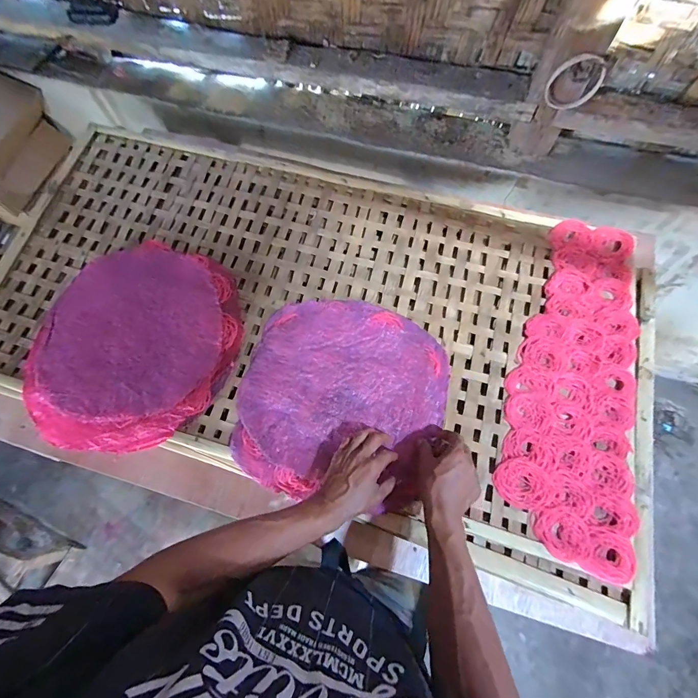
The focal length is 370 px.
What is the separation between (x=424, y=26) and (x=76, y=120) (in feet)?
2.83

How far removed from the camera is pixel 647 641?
0.54m

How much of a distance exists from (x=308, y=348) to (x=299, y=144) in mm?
518

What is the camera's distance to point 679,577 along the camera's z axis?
1160 mm

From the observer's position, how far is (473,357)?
2.210 feet

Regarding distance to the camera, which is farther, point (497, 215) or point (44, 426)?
point (497, 215)

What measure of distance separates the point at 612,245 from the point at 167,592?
863 mm

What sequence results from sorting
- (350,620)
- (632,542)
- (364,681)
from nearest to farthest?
(364,681) < (350,620) < (632,542)

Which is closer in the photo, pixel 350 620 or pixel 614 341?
pixel 350 620

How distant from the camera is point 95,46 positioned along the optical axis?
79.0 centimetres

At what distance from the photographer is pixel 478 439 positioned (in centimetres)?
62.3

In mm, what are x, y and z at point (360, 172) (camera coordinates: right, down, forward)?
(23, -413, 879)

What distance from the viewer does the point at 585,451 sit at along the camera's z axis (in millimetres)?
605

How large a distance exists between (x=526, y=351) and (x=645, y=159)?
1.755 feet

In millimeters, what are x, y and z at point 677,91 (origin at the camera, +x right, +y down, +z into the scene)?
(592, -467, 719)

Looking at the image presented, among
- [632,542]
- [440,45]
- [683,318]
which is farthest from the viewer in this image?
[683,318]

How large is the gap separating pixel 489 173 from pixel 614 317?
0.39 meters

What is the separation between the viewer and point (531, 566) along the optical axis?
1.854ft

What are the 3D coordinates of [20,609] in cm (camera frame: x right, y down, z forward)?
(-25.5, 20.1, 26.9)

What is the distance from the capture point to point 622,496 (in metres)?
0.58

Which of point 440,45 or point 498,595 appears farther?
point 440,45

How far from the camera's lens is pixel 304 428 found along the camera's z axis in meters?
0.61

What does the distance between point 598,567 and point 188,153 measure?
1.05m
